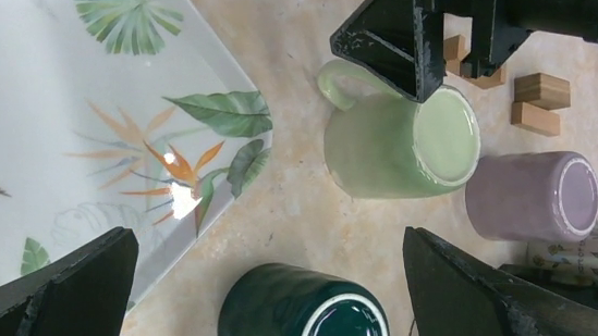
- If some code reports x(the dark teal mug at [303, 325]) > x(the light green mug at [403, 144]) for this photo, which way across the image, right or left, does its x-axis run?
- left
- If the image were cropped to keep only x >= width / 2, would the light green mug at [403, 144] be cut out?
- no
